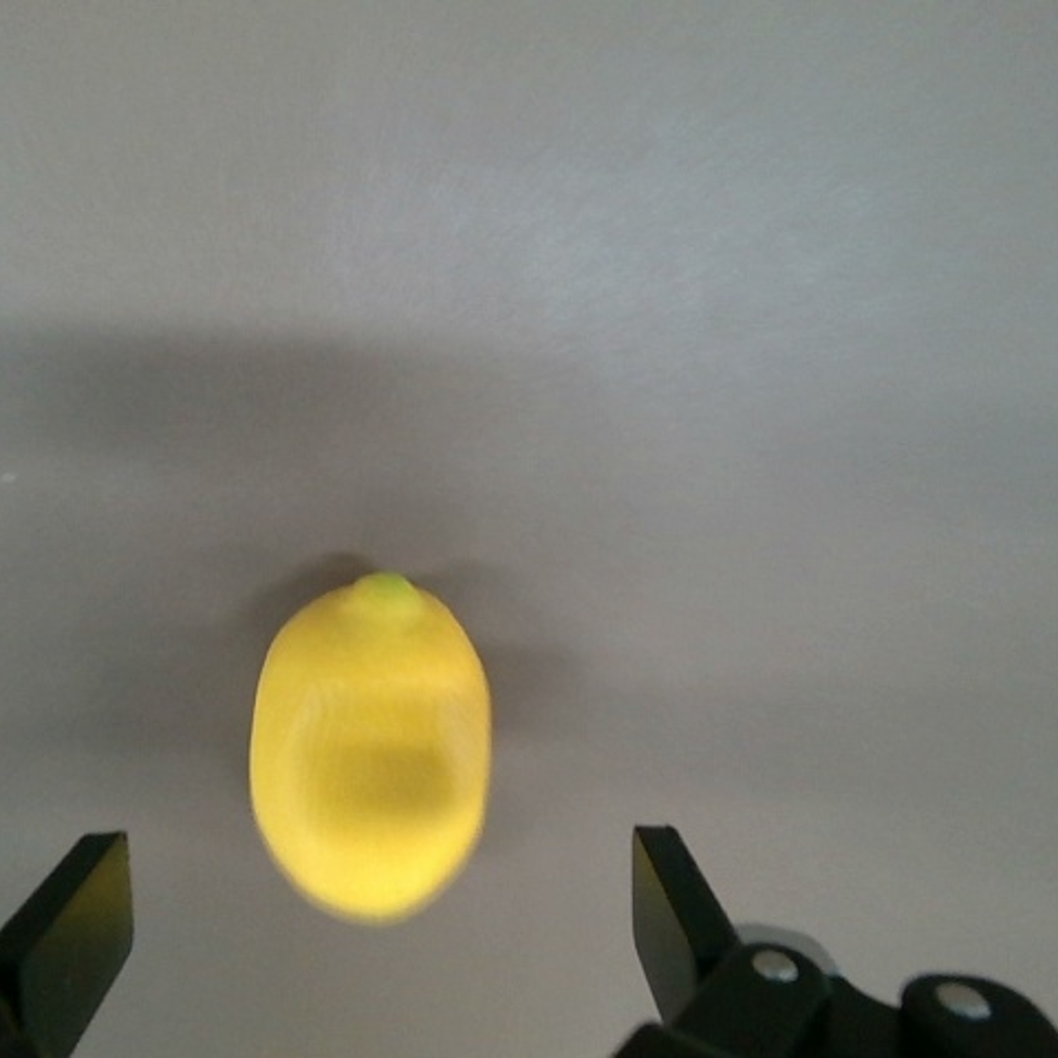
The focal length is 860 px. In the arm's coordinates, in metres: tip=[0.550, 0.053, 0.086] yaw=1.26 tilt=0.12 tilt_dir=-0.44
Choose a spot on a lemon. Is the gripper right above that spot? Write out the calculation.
Lemon: pixel (371, 728)
Where the gripper would land: (391, 755)
Gap right in the image ≈ -0.004 m
Gap up in the image ≈ 0.006 m
Image right, in the arm's axes = (cos(yaw), sin(yaw)) = (cos(1.26), sin(1.26)) = (0.306, 0.952)
Image up, in the arm's axes = (-sin(yaw), cos(yaw)) = (-0.952, 0.306)
Move = gap right · image right + gap up · image up = -0.004 · (0.306, 0.952) + 0.006 · (-0.952, 0.306) = (-0.007, -0.002) m
Target = tip + move = (0.550, 0.053) + (-0.007, -0.002) = (0.543, 0.051) m
Length of the move = √((-0.007)² + (-0.002)²) = 0.007 m
Lined up (within 0.02 m)? 0.007 < 0.02, so yes
